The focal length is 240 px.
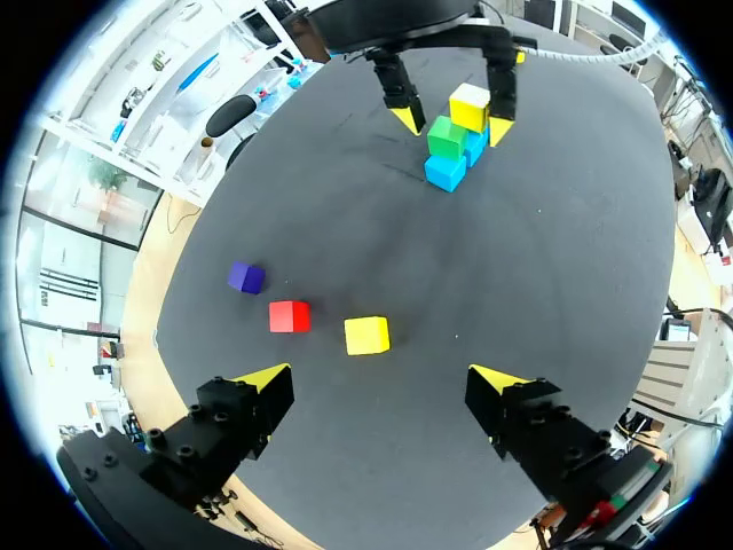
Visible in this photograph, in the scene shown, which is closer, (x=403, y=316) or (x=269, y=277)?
(x=403, y=316)

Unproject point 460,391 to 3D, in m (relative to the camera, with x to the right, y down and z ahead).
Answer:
(0.075, 0.100, 0.191)

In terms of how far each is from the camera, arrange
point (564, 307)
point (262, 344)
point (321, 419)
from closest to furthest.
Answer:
1. point (564, 307)
2. point (321, 419)
3. point (262, 344)

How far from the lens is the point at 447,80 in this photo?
0.837ft

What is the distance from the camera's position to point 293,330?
0.707ft

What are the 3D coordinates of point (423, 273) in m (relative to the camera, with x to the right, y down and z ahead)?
(0.042, -0.006, 0.220)

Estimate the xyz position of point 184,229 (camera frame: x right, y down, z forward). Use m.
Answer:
(-1.622, -0.424, 1.517)

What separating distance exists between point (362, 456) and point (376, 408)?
6.2 centimetres

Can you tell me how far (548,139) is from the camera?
20.3 cm

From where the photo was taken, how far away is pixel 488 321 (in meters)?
0.20

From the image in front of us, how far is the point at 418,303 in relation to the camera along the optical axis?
0.22 meters

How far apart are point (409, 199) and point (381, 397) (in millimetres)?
197

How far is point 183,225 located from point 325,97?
6.594ft

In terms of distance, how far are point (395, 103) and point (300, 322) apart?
8.85 inches

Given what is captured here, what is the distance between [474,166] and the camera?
0.732ft

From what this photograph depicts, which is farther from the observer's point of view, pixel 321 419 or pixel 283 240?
pixel 283 240

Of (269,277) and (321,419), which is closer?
(321,419)

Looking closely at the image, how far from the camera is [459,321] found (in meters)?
0.20

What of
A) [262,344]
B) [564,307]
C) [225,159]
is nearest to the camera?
[564,307]

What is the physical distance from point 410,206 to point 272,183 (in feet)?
0.66

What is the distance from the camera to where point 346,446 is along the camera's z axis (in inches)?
8.18

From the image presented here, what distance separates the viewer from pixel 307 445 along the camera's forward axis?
0.22m

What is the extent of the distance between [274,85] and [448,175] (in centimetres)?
146.4
